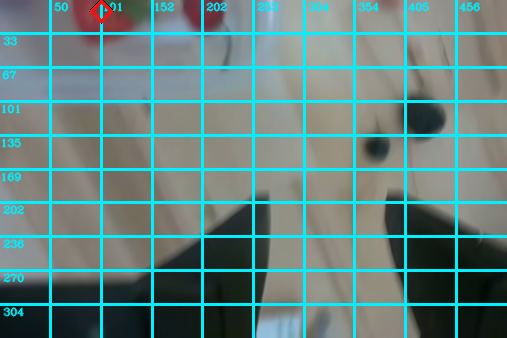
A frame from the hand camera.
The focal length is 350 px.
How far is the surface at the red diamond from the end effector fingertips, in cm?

I'd put it at 14.8 centimetres.

